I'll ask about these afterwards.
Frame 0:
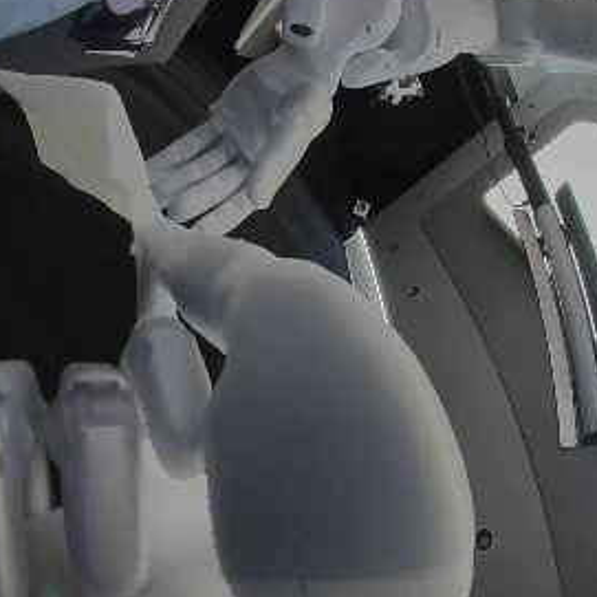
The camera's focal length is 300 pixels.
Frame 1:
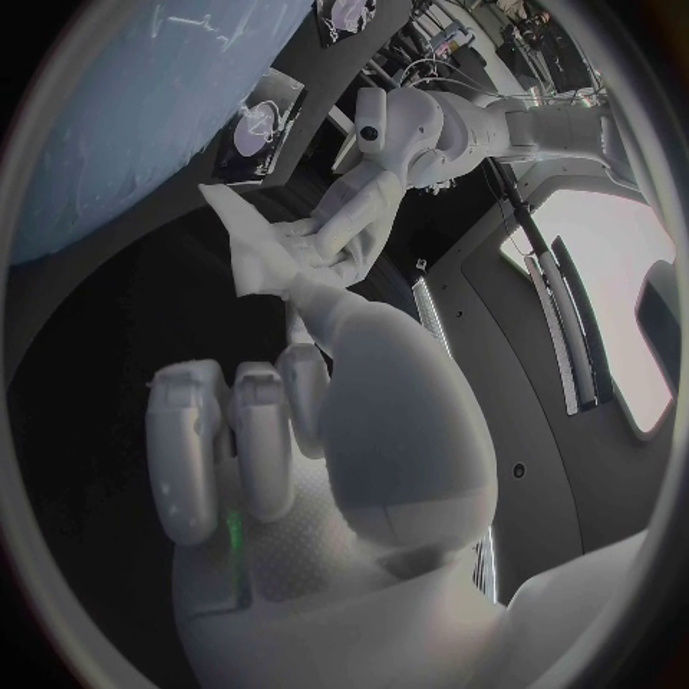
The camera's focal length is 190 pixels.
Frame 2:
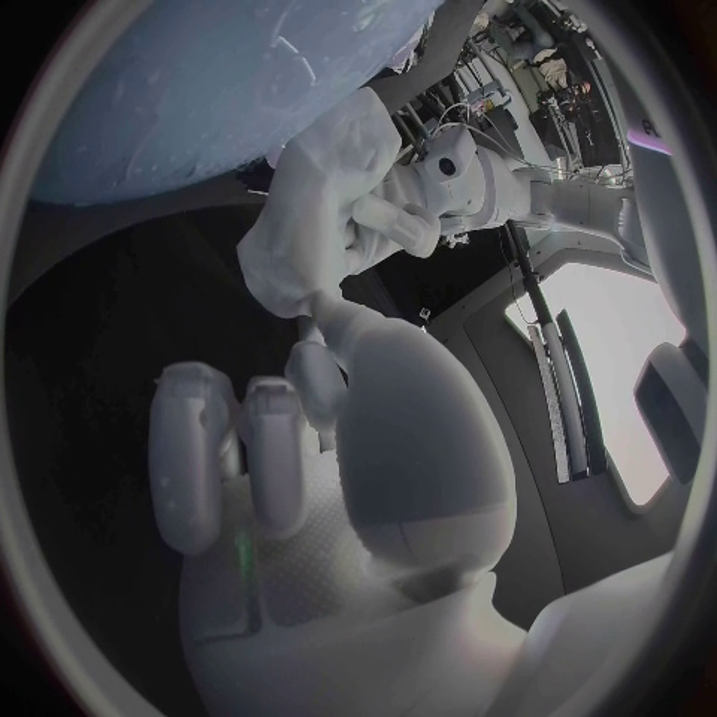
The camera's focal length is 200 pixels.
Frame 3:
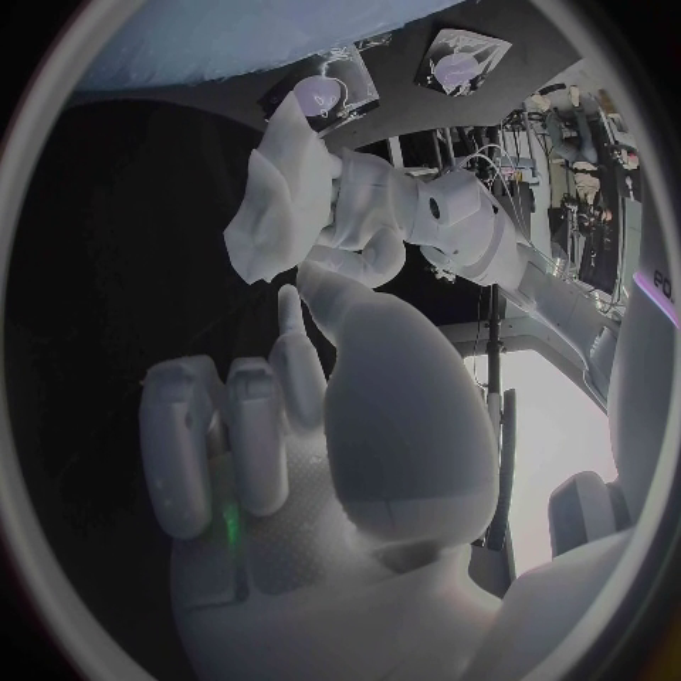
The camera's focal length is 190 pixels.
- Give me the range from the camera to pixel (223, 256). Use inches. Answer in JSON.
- {"estimate_in": 21.5}
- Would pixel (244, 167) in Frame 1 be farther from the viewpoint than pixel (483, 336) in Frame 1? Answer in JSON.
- {"estimate": false}
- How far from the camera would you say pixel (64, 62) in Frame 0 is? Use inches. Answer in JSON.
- {"estimate_in": 10.0}
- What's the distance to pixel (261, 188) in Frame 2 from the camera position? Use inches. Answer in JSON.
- {"estimate_in": 13.0}
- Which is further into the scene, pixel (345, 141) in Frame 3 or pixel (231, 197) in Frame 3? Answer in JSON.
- {"estimate": "pixel (231, 197) in Frame 3"}
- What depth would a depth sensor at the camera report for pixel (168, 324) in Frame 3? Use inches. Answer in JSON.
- {"estimate_in": 14.5}
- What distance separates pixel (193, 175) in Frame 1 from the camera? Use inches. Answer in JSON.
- {"estimate_in": 7.9}
